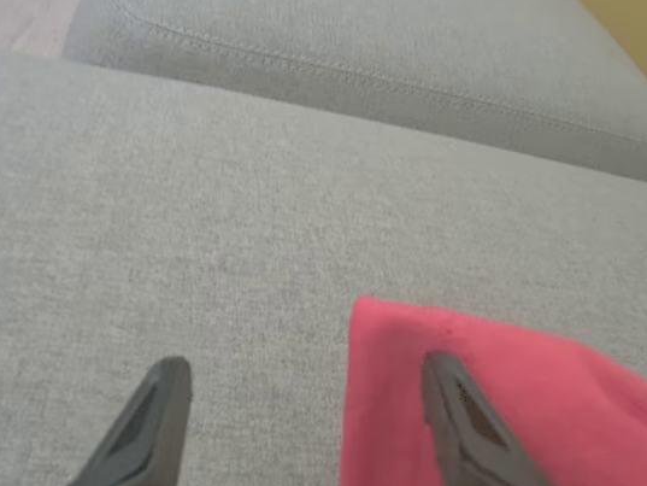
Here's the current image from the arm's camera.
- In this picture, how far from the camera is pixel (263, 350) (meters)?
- 0.176 m
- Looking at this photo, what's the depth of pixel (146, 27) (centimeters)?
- 44.1 cm
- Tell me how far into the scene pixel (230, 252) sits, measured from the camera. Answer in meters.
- 0.206 m
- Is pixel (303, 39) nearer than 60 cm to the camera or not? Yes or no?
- Yes
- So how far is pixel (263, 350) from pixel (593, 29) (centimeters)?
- 65.0 cm
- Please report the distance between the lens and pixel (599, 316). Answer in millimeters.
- 234 mm
